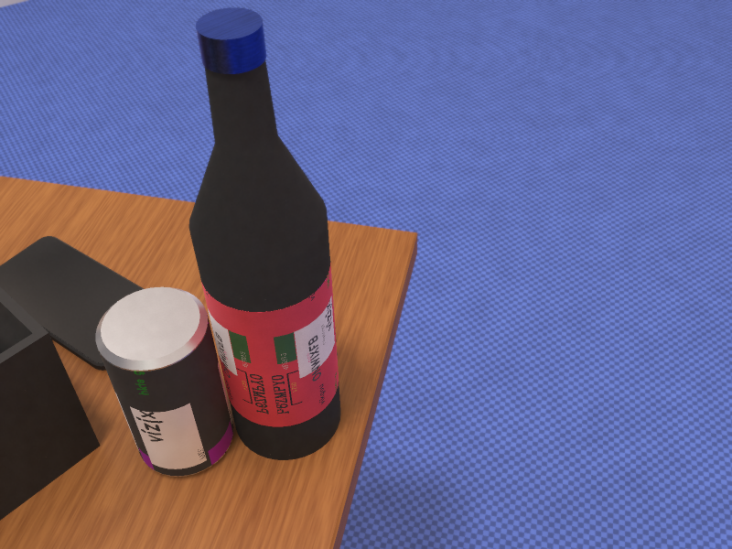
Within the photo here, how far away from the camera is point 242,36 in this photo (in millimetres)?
348

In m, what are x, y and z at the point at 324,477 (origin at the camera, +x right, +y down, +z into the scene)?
(-0.028, 0.136, 0.533)

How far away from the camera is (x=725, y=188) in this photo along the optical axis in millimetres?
1924

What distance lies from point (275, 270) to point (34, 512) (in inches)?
9.94

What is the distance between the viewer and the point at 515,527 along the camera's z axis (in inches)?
51.65

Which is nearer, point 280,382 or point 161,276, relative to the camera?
point 280,382

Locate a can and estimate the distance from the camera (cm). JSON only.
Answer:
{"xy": [167, 379], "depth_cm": 46.0}

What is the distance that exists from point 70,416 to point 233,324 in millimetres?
150

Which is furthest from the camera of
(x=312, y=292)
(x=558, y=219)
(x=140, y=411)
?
(x=558, y=219)

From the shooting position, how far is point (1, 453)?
1.597ft

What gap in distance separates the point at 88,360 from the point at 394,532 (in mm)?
838

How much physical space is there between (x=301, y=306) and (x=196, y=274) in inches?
9.96

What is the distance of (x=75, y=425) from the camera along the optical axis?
524 millimetres

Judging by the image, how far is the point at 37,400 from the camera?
1.600ft

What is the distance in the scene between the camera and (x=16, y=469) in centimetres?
50.3

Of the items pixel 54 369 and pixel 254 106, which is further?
pixel 54 369

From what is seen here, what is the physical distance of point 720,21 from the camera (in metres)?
2.513

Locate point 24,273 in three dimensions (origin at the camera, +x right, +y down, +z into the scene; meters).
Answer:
(-0.287, -0.001, 0.665)
